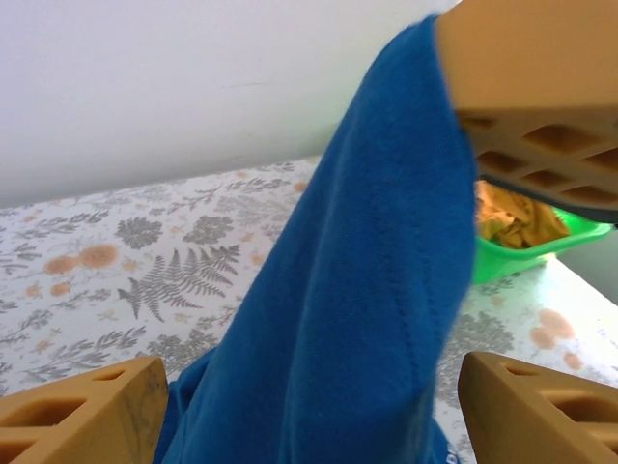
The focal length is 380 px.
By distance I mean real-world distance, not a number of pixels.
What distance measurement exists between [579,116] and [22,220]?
587mm

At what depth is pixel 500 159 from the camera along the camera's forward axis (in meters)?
0.089

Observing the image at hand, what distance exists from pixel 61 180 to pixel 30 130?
0.264 ft

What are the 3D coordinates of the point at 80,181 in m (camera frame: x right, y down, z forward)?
(-0.331, -0.075, 0.556)

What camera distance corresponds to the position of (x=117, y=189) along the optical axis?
55.7 centimetres

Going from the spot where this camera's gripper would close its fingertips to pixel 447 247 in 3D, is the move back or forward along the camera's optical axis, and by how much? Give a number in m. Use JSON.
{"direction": "back", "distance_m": 0.018}

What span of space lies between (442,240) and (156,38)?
52.7cm

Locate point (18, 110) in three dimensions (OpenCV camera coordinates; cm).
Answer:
(-35.2, -15.0, 46.3)

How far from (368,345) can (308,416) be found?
22 millimetres

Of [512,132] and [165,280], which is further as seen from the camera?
[165,280]

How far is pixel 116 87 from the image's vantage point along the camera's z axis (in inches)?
19.63

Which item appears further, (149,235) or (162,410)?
(149,235)

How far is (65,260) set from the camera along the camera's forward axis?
447mm

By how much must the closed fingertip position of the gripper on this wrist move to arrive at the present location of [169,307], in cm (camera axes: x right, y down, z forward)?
(-15.2, 4.9, 32.8)

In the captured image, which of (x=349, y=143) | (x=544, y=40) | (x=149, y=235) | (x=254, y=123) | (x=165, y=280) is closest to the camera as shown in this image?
(x=544, y=40)

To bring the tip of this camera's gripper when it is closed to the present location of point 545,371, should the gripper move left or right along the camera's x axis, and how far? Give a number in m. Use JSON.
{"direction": "right", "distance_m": 0.047}

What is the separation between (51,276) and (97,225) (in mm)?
92

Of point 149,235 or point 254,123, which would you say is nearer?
point 149,235

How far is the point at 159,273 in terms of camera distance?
0.455m

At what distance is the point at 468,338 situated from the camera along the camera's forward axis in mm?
455

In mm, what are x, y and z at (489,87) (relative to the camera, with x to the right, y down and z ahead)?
(33, -26, 67)

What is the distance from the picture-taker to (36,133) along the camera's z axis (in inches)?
19.23

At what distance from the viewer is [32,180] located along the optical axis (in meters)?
0.522

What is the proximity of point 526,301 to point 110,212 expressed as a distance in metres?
0.585

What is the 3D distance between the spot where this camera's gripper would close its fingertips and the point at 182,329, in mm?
345

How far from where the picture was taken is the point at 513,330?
475 mm

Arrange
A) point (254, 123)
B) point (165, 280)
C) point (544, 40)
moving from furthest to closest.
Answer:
point (254, 123)
point (165, 280)
point (544, 40)
